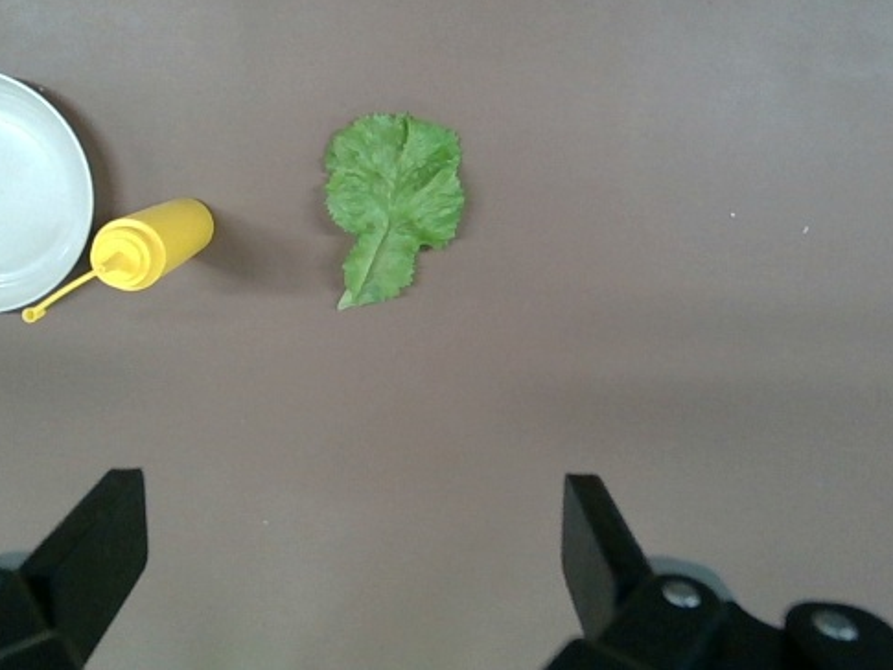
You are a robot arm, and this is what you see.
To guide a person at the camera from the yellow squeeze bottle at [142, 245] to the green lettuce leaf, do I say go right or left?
right

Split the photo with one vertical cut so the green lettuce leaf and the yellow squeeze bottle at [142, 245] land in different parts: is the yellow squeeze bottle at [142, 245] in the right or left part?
left

